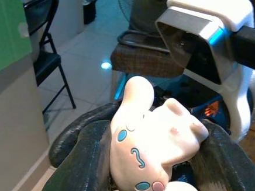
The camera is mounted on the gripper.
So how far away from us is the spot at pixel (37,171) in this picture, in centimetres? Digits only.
94.8

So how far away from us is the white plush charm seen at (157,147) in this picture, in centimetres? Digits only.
8.4

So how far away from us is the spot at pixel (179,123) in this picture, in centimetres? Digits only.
8.7

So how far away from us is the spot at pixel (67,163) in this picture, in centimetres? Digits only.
6.6

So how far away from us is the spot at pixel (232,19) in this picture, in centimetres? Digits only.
11.7

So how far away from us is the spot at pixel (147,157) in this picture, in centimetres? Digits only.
8.1

